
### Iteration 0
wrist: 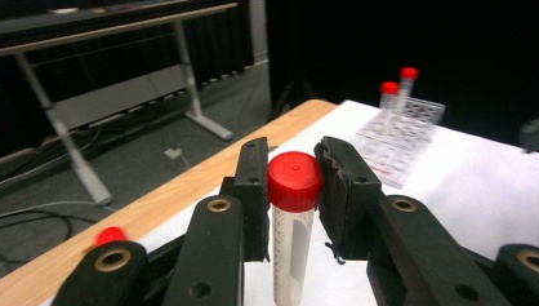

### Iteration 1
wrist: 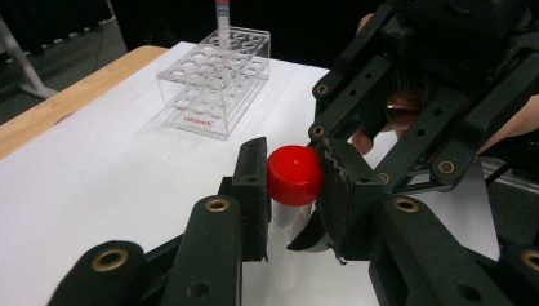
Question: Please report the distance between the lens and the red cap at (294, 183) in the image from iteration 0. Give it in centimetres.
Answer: 8.2

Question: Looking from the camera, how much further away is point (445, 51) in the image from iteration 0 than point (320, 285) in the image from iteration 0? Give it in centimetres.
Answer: 62.0

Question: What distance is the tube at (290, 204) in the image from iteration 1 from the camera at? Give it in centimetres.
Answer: 8.6

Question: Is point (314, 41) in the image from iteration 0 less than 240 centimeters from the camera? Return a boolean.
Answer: true

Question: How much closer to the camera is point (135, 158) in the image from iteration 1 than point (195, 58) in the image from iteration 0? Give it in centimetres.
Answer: 193.3

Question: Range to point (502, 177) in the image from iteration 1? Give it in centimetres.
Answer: 114.0

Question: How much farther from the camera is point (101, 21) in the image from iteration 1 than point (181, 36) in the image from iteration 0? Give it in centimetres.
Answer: 58.5

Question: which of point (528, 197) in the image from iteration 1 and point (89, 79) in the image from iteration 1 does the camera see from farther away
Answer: point (528, 197) in the image from iteration 1

